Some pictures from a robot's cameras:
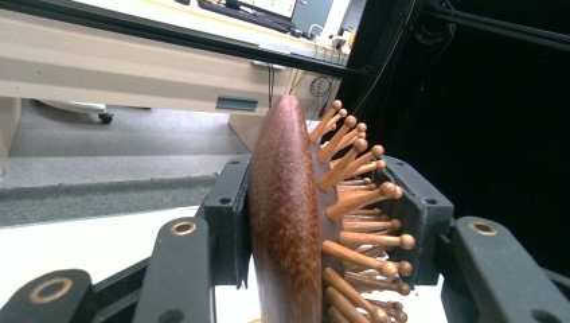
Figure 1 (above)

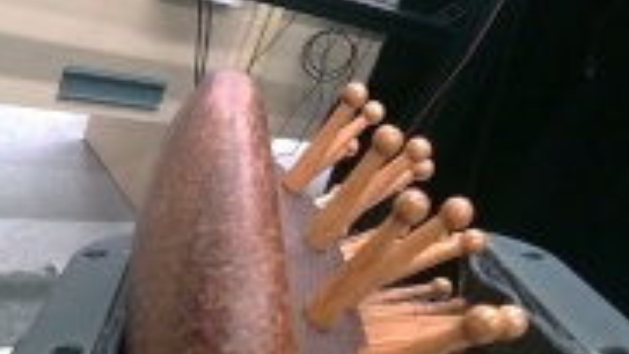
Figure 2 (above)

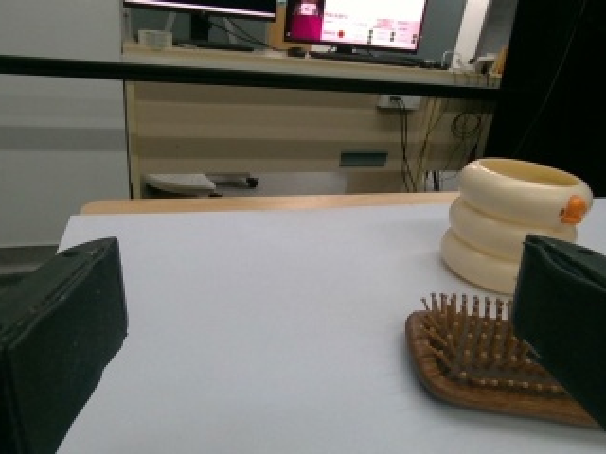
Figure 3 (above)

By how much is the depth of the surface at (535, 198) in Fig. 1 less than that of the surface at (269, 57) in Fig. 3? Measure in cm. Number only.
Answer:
43.5
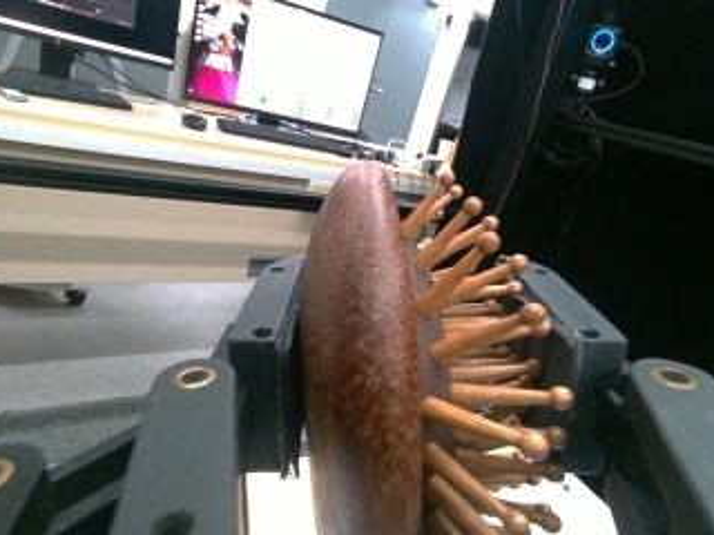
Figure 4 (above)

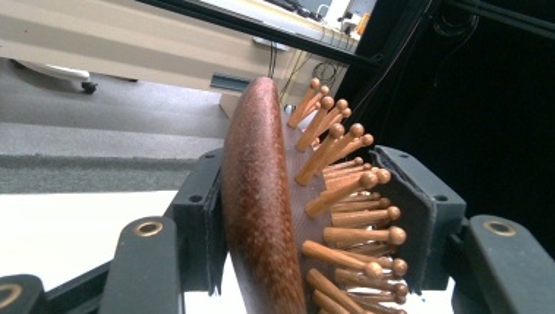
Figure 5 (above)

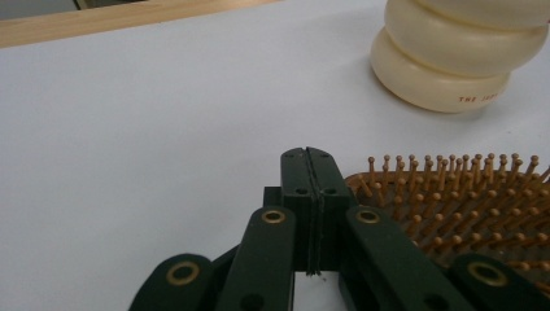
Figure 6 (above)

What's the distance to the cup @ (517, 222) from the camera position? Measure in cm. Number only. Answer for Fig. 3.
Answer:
33.8
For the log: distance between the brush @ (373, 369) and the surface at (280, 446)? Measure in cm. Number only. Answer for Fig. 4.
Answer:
2.5
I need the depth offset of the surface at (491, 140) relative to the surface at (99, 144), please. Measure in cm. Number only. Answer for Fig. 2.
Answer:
-54.5
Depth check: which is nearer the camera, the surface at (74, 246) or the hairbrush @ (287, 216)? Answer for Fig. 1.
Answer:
hairbrush @ (287, 216)
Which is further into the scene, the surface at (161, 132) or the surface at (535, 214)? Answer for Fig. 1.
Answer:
surface at (161, 132)
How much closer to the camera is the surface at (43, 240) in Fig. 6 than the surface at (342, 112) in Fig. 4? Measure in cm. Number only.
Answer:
160.5
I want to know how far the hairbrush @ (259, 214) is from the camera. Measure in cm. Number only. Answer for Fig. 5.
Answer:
7.1
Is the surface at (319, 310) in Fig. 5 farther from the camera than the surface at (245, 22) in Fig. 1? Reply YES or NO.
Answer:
NO.
